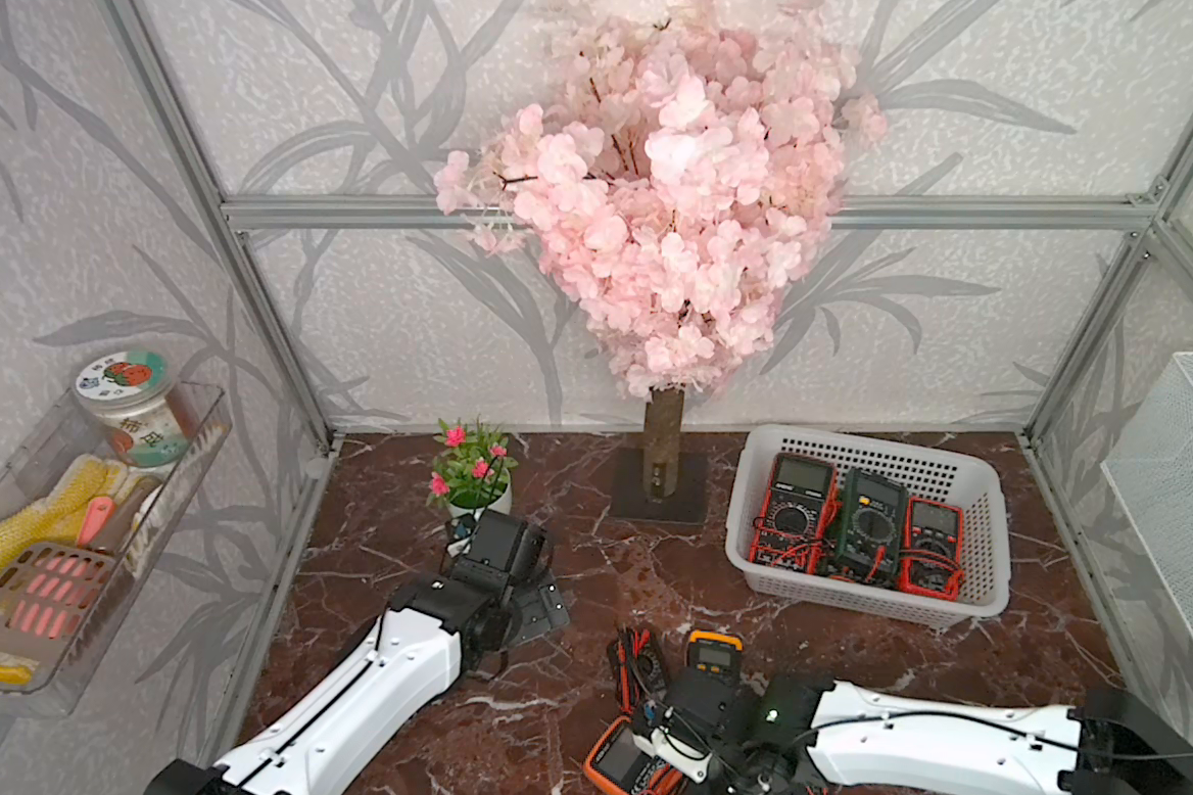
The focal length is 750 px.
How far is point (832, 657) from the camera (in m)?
0.977
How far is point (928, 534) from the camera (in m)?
1.031
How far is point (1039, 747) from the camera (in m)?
0.471
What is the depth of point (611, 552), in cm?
108.6
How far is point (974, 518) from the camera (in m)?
1.043
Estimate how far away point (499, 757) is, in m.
0.893
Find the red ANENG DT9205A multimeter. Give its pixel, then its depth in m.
(795, 526), 1.003 m
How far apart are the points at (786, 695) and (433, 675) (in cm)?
27.6
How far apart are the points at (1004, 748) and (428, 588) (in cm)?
43.7
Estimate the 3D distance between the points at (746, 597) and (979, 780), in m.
0.547
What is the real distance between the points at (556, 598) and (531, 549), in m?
0.125
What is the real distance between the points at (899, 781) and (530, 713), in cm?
51.1
